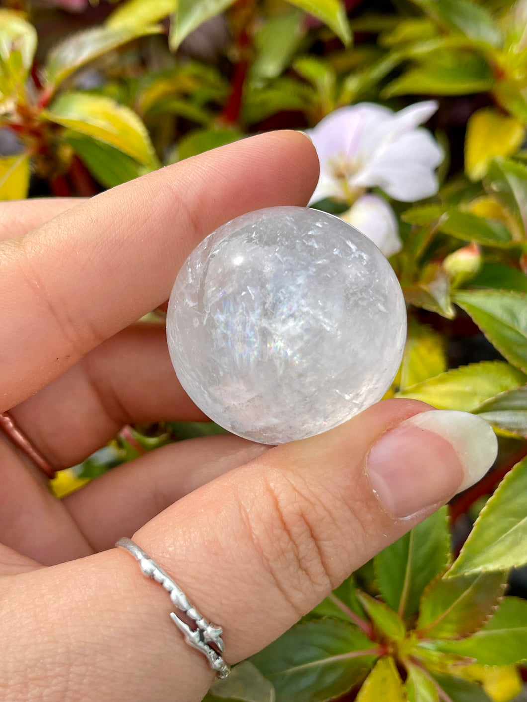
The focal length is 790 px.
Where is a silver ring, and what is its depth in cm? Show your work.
Position in the image: (200, 627)
Opposite edges: (125, 536), (229, 672)
Size in pixels = √((229 − 125)² + (672 − 536)²) = 171 px
Physical size ≈ 2.3 cm
Distance = focal length × physical size ÷ size in pixels = 790 × 2.3 ÷ 171 = 10.6 cm
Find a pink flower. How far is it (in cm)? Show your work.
Position in the image: (376, 163)
Opposite edges: (373, 242), (380, 106)
Size in pixels = √((380 − 373)² + (242 − 106)²) = 136 px
Physical size ≈ 2.7 cm
Distance = focal length × physical size ÷ size in pixels = 790 × 2.7 ÷ 136 = 15.7 cm
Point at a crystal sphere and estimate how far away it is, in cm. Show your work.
Position in the image: (285, 324)
Opposite edges: (177, 370), (394, 276)
Size in pixels = √((394 − 177)² + (370 − 276)²) = 236 px
Physical size ≈ 3.2 cm
Distance = focal length × physical size ÷ size in pixels = 790 × 3.2 ÷ 236 = 10.7 cm
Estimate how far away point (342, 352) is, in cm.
10.4
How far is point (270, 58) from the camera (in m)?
0.196
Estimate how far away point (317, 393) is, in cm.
10.5
